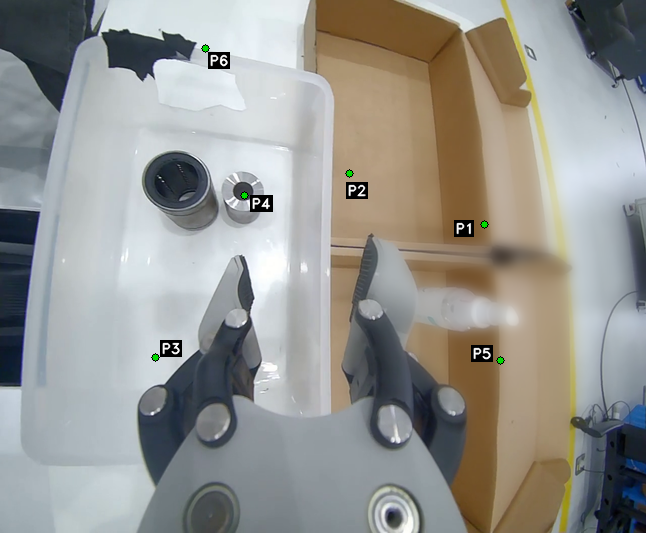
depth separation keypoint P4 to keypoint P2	80 millimeters
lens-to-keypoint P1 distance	282 millimeters
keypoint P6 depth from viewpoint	282 millimeters
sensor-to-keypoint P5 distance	259 millimeters
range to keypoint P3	235 millimeters
